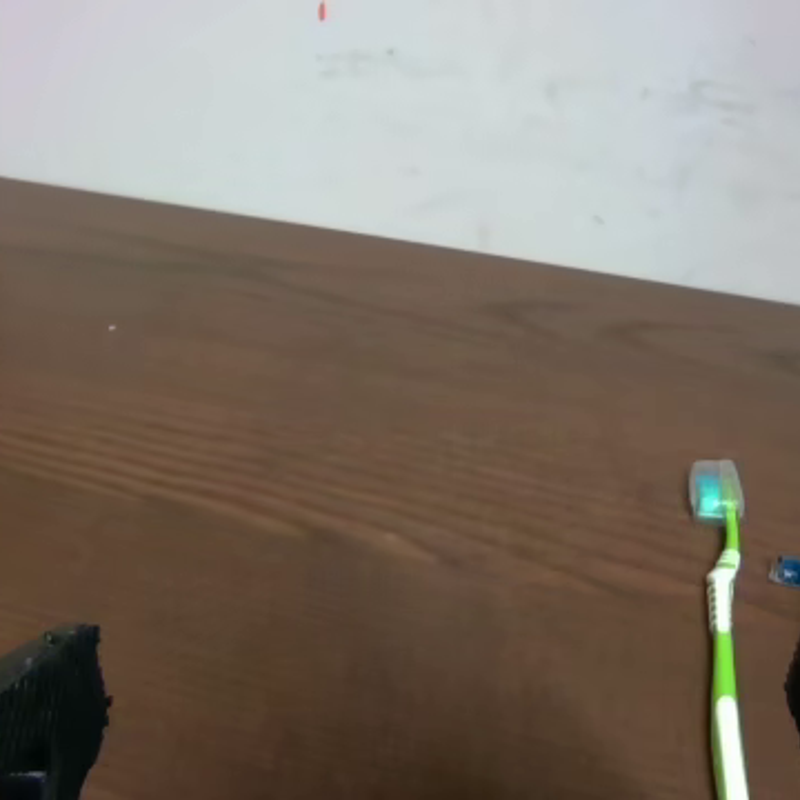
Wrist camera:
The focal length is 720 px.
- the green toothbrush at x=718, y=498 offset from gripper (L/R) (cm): right 14.0
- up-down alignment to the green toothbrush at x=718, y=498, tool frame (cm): down 12.7
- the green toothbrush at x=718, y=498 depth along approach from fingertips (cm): 22.8
